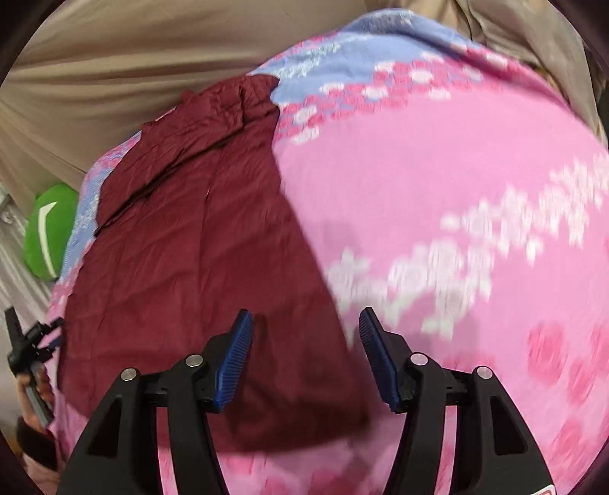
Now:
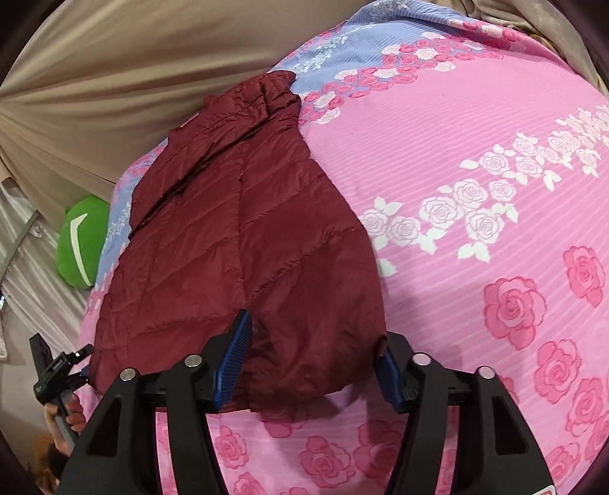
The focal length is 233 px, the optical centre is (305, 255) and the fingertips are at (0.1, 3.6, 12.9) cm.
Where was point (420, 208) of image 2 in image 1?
[390, 269]
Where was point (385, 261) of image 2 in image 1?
[348, 327]
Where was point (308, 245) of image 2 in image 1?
[271, 306]
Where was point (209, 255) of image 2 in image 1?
[169, 285]
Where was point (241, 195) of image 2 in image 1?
[205, 220]
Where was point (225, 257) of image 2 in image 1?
[185, 292]
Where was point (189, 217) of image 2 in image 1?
[152, 232]
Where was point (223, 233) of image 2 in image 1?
[185, 263]
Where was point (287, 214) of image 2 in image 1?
[250, 261]
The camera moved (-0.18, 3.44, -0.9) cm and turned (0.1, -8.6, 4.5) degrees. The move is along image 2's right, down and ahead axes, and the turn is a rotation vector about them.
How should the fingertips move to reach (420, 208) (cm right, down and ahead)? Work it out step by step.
Match in image 1: (390, 269)
Lens distortion: too large to triangulate
Estimated depth: about 14.3 cm
Right of the camera: about 7.9 cm
Down from the camera: about -3.2 cm
Offset = (right, down, depth) - fingertips = (7.9, -3.2, 14.3) - (0.1, 3.6, 12.9) = (7.8, -6.8, 1.4) cm
Would closing now pinch that exact spot? no
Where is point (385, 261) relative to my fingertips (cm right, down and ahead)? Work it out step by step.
Match in image 1: (348, 327)
Lens distortion: small
With the camera's turn undone = (348, 327) rotated by (-0.1, 8.6, -4.5) degrees = (391, 325)
Parallax in y = 325 - 261 = 64 px
Pixels from centre = 325 - 255 = 70 px
Depth = (focal length * move down - pixels from centre * move ahead) / parallax = (233 * 3.44 - 70 * (-0.9)) / 64 = (801.52 - (-63)) / 64 = 864.52 / 64 = 13.5 cm
Right of the camera: about 4.8 cm
Down from the camera: about 0.4 cm
Offset = (right, down, depth) - fingertips = (4.8, 0.4, 13.5) - (0.1, 3.6, 12.9) = (4.7, -3.2, 0.6) cm
Would closing now pinch that exact spot? no
